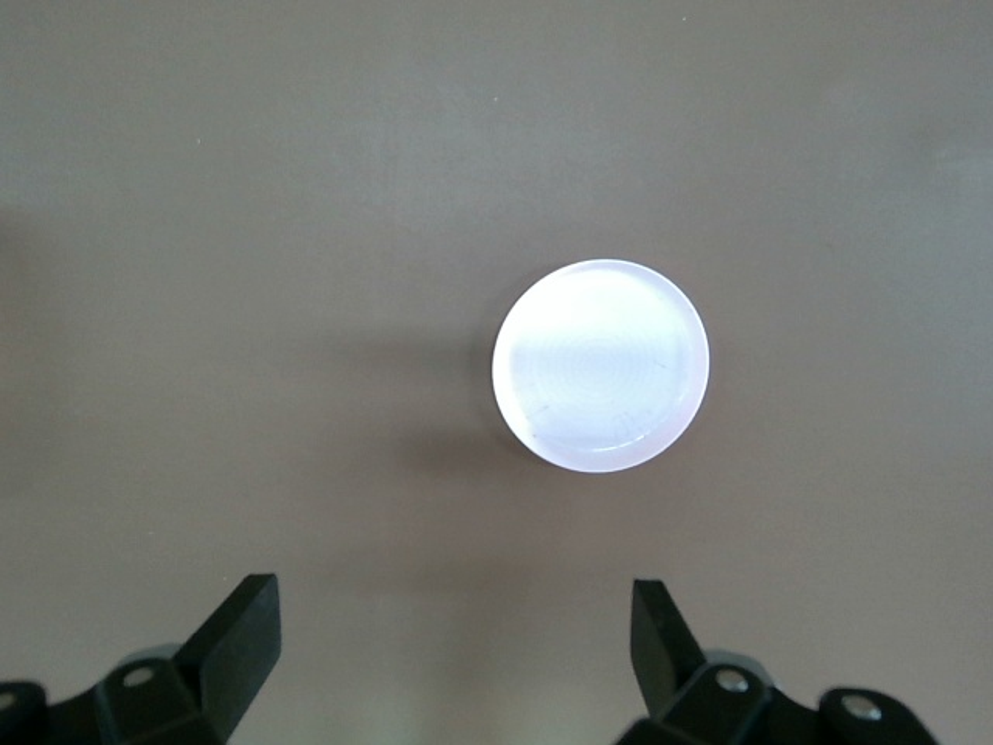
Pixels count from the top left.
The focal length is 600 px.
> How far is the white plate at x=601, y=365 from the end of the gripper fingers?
37.5 centimetres
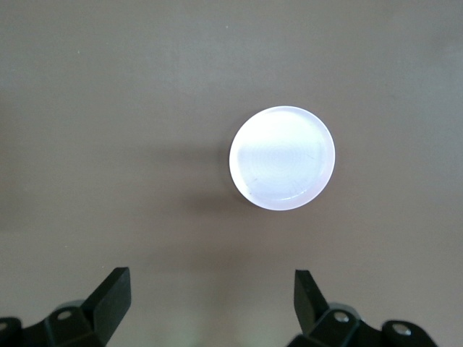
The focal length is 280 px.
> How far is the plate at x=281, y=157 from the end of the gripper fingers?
35.7 centimetres
